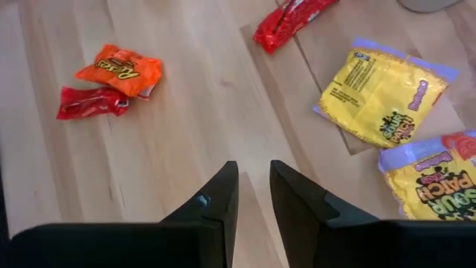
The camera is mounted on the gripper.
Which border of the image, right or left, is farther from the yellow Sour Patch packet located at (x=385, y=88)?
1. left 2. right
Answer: 1
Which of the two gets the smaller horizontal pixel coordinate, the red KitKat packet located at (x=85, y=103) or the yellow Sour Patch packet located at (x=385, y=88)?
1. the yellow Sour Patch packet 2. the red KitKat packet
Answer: 2
